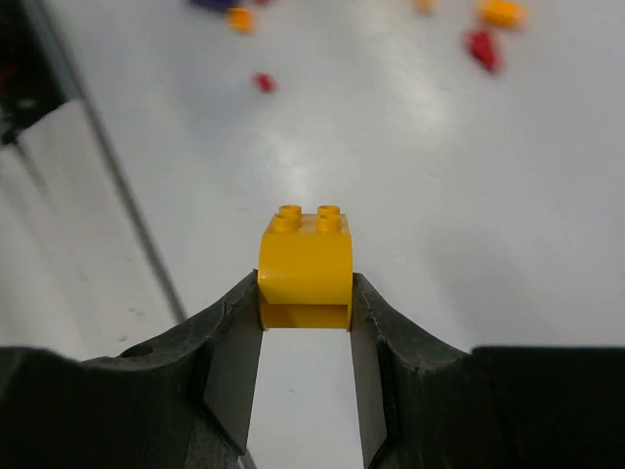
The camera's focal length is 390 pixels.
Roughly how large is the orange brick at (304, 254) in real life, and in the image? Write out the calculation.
Actual span ≈ 4.5 cm
Endpoints: (303, 327), (306, 214)
Span in the image = sqrt((306 - 303)^2 + (327 - 214)^2) = 113 px
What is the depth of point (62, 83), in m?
0.411
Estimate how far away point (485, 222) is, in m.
0.311
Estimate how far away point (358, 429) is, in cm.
35.2
